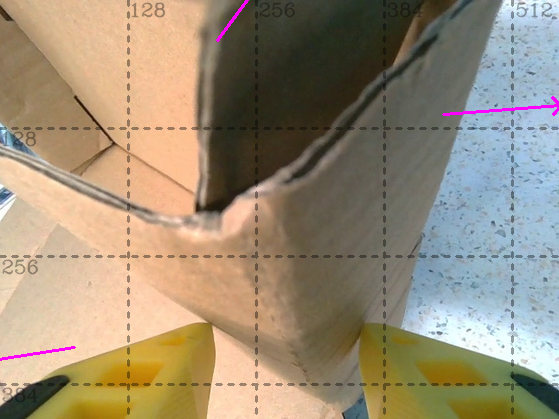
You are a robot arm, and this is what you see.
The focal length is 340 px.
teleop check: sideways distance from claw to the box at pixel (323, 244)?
5 millimetres right
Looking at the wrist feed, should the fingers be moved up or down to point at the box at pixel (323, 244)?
up
